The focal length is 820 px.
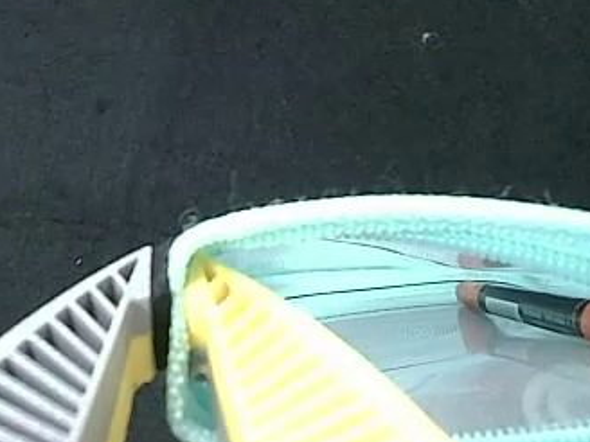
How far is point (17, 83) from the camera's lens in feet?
1.054

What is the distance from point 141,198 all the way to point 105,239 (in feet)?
0.068

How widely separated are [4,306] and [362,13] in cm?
18.2

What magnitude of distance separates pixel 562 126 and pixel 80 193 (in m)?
0.186

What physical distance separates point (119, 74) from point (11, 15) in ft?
0.182

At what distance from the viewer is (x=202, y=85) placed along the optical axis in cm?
32.3

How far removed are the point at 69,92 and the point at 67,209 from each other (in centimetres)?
4.9

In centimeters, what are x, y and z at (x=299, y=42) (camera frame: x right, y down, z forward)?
(0.2, -7.3, 32.9)

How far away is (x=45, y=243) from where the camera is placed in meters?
0.304

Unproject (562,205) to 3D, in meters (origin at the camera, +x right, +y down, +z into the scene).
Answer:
(0.098, -0.006, 0.315)

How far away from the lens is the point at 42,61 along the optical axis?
12.75 inches

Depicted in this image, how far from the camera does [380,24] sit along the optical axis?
0.333m

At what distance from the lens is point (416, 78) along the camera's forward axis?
12.86 inches

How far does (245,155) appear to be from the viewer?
0.316 meters

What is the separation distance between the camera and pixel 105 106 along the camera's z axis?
1.049ft

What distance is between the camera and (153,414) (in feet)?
0.951

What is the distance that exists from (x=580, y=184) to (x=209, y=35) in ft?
0.503

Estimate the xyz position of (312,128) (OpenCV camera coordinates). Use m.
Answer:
(0.007, -0.036, 0.320)
